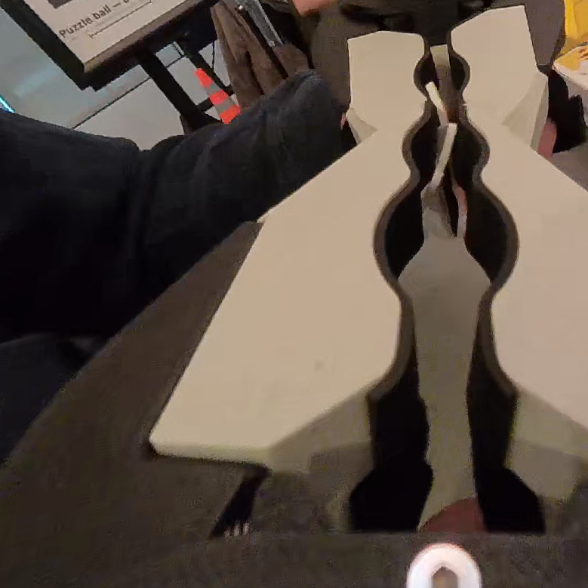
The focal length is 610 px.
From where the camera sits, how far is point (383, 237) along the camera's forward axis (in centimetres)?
9.4

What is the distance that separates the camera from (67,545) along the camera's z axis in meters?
0.07

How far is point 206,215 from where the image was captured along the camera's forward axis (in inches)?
16.29

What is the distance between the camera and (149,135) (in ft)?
15.94

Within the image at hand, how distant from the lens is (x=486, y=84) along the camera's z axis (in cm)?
16.4

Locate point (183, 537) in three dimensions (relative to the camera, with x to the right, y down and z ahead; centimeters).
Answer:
(-0.9, 2.1, 6.6)

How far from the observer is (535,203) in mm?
92

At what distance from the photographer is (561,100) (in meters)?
0.21

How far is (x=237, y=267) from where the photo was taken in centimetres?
9.2

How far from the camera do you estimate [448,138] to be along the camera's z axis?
127mm
